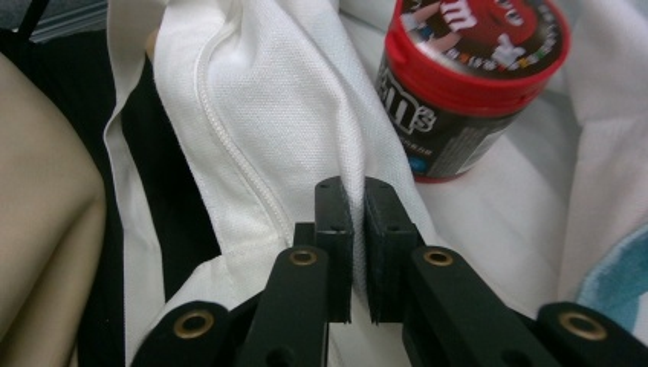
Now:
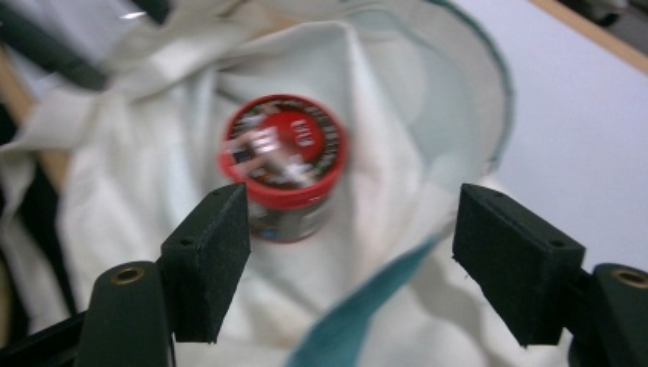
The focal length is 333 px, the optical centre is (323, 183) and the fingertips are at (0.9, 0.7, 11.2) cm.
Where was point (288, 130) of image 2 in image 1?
[489, 5]
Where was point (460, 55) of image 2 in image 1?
out of view
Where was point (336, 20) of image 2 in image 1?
out of view
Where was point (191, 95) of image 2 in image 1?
out of view
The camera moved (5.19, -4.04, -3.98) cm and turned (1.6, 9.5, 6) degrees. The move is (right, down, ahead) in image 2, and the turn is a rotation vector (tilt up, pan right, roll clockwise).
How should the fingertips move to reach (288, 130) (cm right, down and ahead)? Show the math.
Same point in image 1: (489, 5)
Lens distortion: small
Corrected for the turn = (489, 5) rotated by (-1.6, -9.5, -6) degrees = (406, 15)
Disparity in x = 406 - 288 = 118 px
Pixels from centre = 406 - 323 = 83 px
Depth = (focal length * move right - pixels from centre * move ahead) / disparity = (333 * 5.19 - 83 * (-3.98)) / 118 = (1728.27 - (-330.34)) / 118 = 2058.61 / 118 = 17.4 cm
Right of the camera = (x - centre x) * depth / focal length = (288 - 323) * 17.4 / 333 = -1.8 cm
Down from the camera = (y - centre y) * depth / focal length = (130 - 183) * 17.4 / 333 = -2.8 cm
From the fingertips = (right, down, depth) - fingertips = (-1.8, -2.8, 17.4) - (0.9, 0.7, 11.2) = (-2.7, -3.5, 6.2) cm
If I closed now, would that point be between the fingertips? no
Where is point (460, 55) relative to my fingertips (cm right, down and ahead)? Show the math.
Same point in image 1: out of view, so can't triangulate
Depth ~ 21.3 cm
Right of the camera = (x - centre x) * depth / focal length = (460 - 323) * 21.3 / 333 = 8.8 cm
Down from the camera = (y - centre y) * depth / focal length = (55 - 183) * 21.3 / 333 = -8.2 cm
From the fingertips = (right, down, depth) - fingertips = (8.8, -8.2, 21.3) - (0.9, 0.7, 11.2) = (7.9, -8.9, 10.1) cm
If I closed now, would that point be between the fingertips? no
